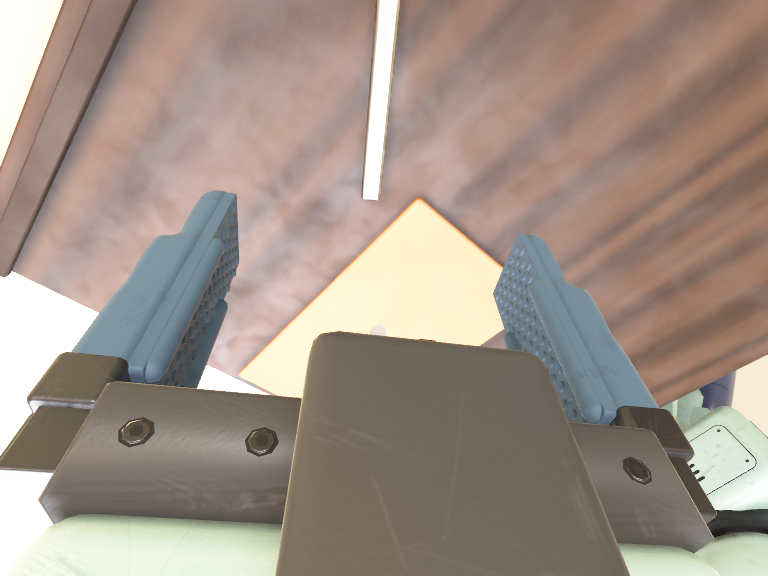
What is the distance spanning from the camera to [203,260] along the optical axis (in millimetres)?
114

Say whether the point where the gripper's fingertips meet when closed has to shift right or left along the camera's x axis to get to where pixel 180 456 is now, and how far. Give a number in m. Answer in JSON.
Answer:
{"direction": "left", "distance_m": 0.026}

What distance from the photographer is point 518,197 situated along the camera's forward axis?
0.28 m

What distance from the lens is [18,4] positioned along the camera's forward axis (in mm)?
255

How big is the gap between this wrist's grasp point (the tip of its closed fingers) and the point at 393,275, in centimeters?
15.4

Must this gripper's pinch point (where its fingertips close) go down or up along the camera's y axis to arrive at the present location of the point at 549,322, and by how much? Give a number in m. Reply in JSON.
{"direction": "down", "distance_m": 0.024}

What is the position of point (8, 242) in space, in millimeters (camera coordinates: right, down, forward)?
(-242, -29, 286)

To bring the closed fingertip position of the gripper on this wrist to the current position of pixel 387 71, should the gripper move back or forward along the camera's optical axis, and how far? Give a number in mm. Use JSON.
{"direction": "forward", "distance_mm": 72}

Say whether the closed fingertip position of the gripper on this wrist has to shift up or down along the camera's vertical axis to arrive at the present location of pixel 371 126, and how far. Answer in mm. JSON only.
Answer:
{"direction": "up", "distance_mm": 76}

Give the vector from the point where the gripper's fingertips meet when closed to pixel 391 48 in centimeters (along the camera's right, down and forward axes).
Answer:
(0.7, -10.6, 6.6)

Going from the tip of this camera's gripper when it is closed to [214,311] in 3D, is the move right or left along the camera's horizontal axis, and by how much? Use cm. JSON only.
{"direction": "left", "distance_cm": 4.7}

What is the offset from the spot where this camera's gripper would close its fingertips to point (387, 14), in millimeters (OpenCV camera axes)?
(5, -118, 56)

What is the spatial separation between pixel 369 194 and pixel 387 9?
0.10m

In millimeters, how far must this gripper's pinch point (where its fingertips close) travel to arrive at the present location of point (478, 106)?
136

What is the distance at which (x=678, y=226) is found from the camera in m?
0.30

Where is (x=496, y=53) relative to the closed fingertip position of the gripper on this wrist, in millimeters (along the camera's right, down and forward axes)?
(61, -107, 72)

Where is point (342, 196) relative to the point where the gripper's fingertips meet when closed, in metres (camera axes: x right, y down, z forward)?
(-0.023, -0.043, 0.121)

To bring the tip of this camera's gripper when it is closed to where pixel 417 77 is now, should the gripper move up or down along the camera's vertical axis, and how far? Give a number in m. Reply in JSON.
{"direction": "up", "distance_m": 0.098}
